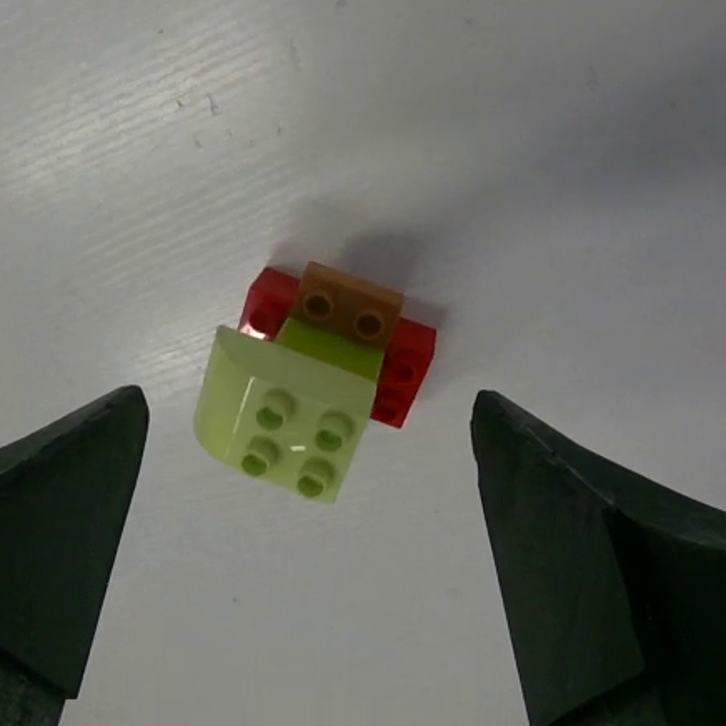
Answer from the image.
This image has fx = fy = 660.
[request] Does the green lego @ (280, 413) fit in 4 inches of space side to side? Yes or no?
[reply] Yes.
